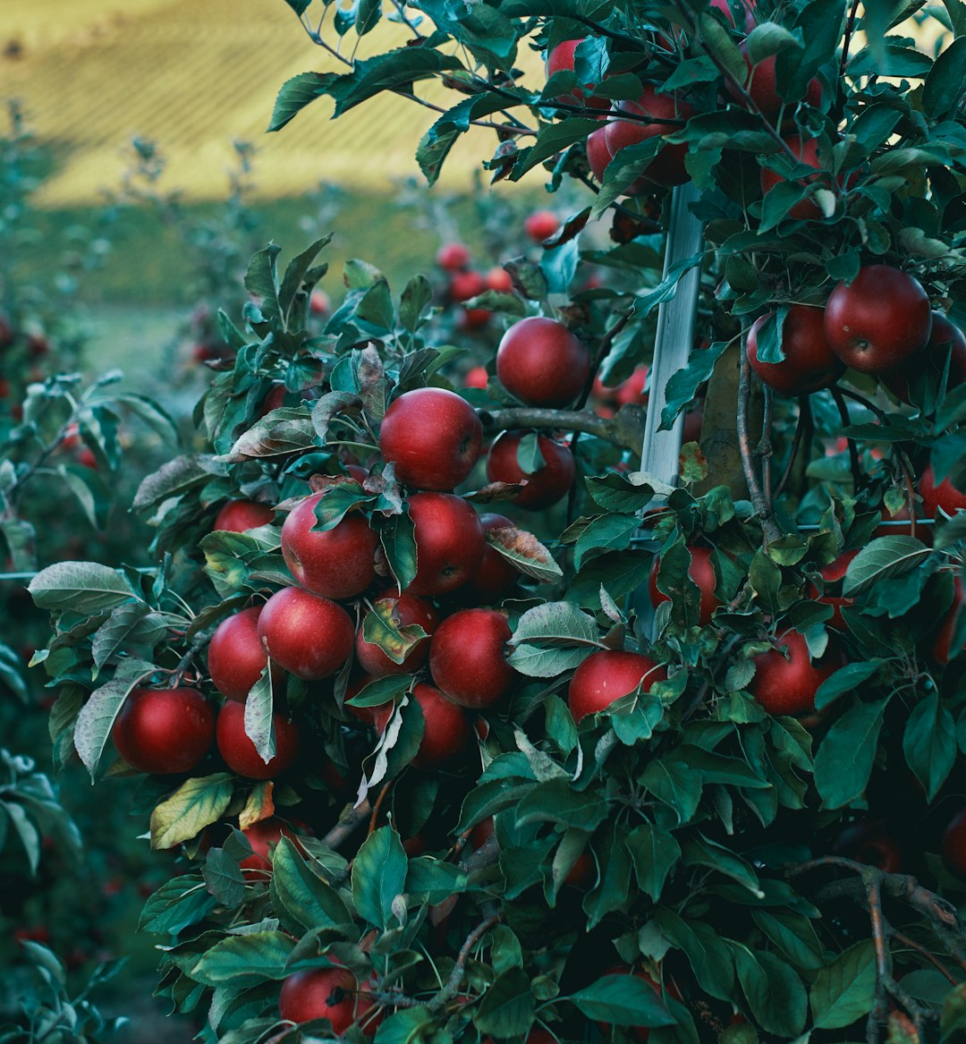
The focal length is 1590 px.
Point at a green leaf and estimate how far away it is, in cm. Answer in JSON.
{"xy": [848, 754], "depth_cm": 110.9}
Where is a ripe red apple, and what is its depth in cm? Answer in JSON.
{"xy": [877, 318], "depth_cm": 114.4}
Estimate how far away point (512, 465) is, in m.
1.431
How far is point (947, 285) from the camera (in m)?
1.218
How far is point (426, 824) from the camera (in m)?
1.312
